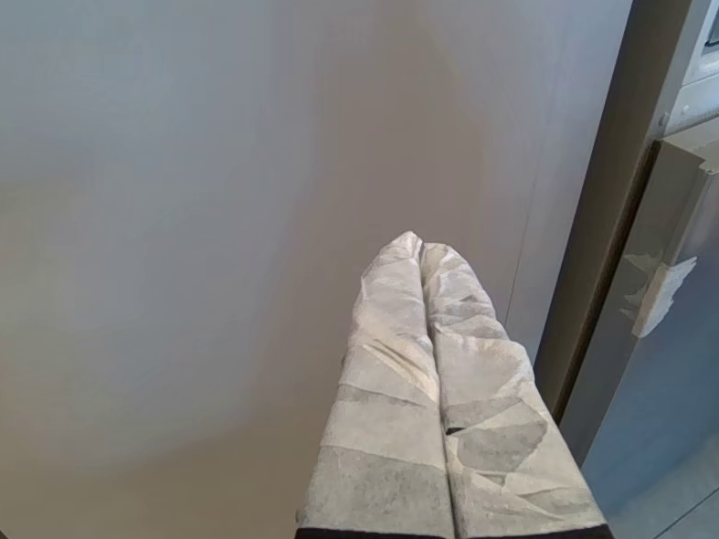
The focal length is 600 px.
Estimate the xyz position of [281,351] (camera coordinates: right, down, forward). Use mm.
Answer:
(-57, 60, 436)

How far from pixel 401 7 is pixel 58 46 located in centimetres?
17.7

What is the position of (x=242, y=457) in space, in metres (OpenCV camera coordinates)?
(-0.096, 0.154, 0.482)

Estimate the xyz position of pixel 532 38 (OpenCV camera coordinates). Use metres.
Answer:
(0.115, -0.154, 0.399)

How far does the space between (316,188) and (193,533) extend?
33.3 centimetres

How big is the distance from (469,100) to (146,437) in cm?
32.0

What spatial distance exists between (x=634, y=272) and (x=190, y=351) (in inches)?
16.86

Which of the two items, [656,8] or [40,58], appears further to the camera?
[656,8]

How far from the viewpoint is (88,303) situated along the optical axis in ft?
1.08

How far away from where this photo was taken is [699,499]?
106.4 cm

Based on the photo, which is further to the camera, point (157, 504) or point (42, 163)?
point (157, 504)

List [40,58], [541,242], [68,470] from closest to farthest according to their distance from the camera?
[40,58] → [68,470] → [541,242]

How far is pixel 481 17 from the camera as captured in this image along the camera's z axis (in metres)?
0.37

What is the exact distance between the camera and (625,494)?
3.277ft

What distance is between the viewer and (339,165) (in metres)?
0.37

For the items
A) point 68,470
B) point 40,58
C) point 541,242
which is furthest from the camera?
point 541,242

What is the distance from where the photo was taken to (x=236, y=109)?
0.31 m

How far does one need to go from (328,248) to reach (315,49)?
0.13 meters

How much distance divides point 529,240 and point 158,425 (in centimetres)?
34.9

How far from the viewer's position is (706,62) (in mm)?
506

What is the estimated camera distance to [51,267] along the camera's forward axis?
0.31 meters

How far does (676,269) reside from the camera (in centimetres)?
53.8
